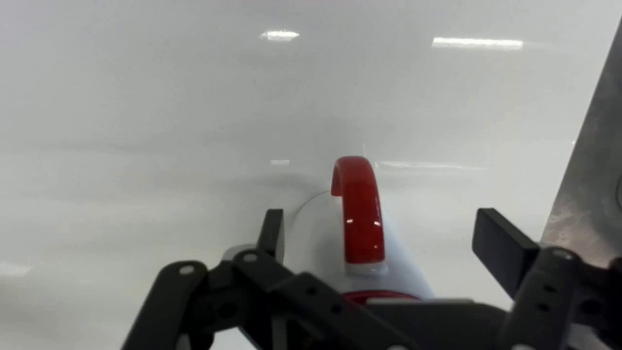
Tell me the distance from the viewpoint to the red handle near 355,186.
~16.1 centimeters

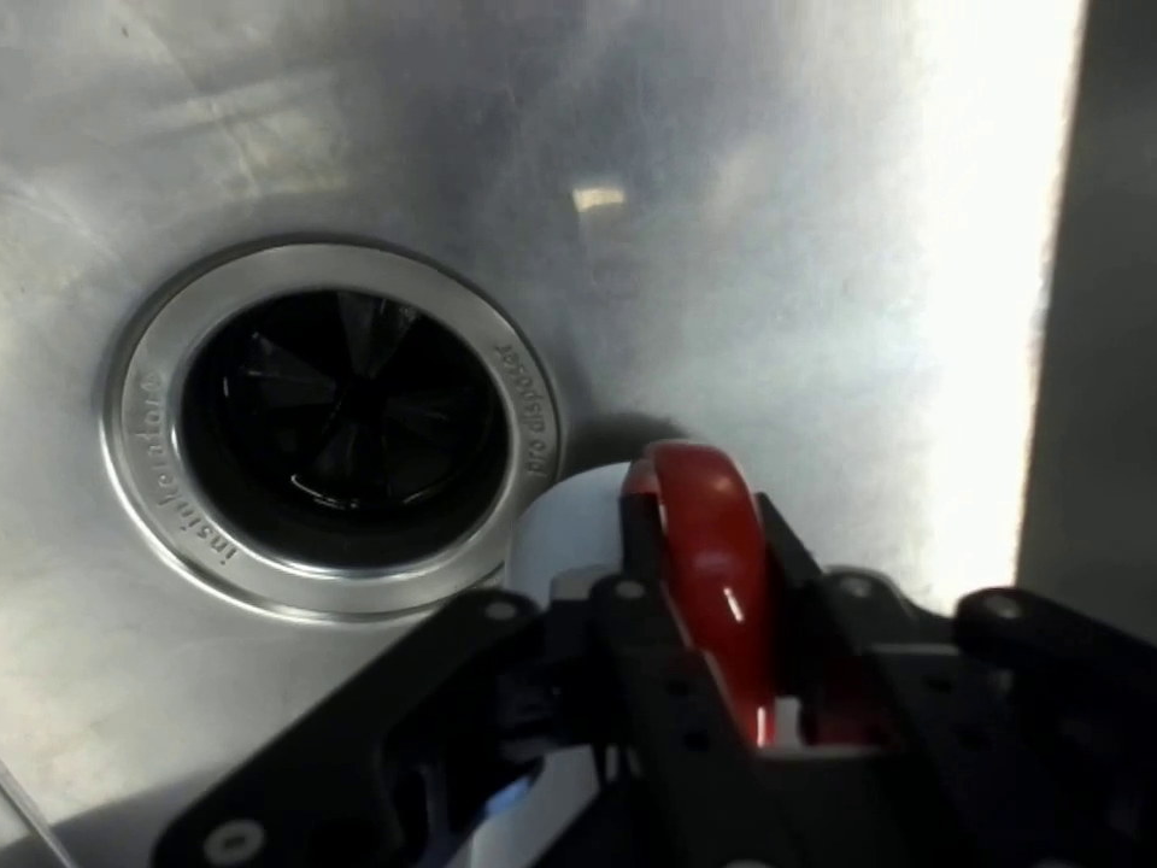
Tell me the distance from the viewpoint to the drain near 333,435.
~26.3 centimeters

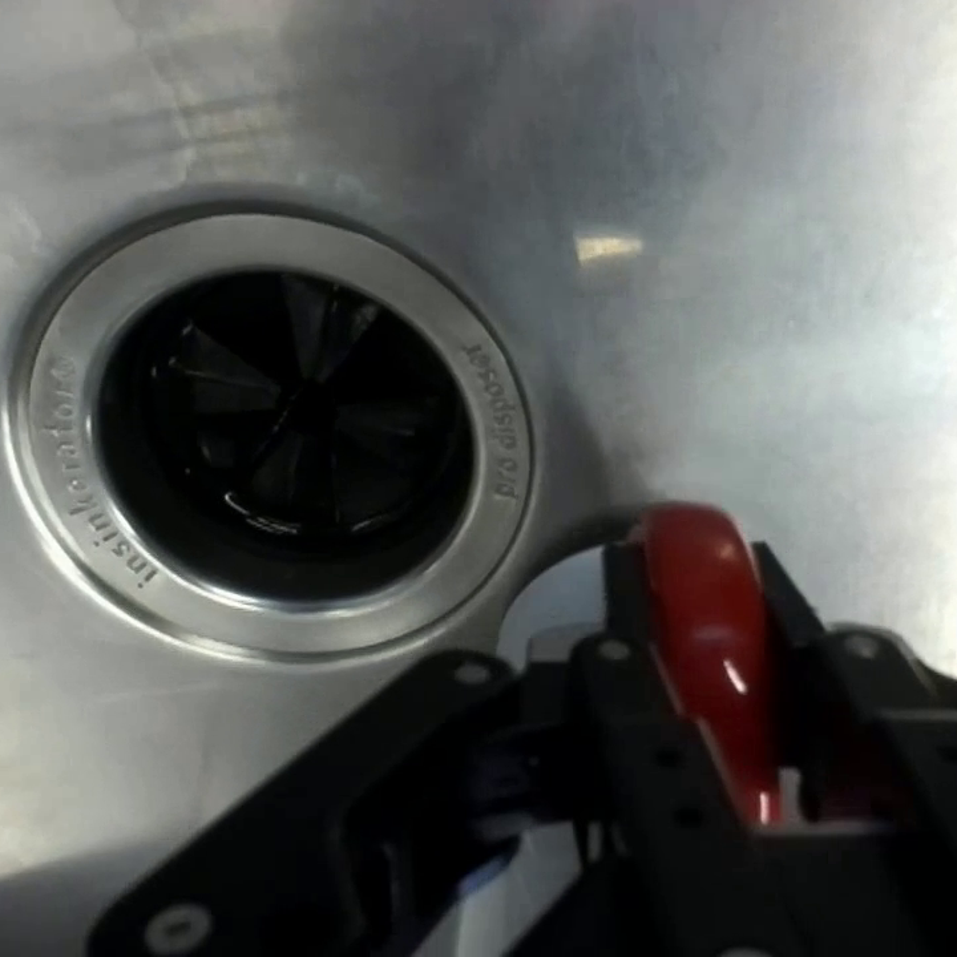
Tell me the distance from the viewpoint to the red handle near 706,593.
~13.9 centimeters

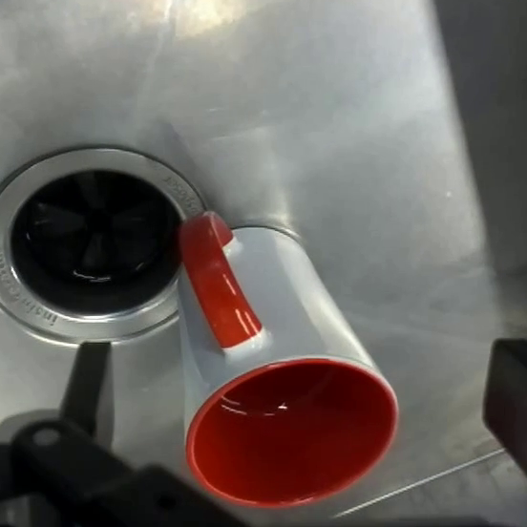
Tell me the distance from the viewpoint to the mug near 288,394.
~33.0 centimeters

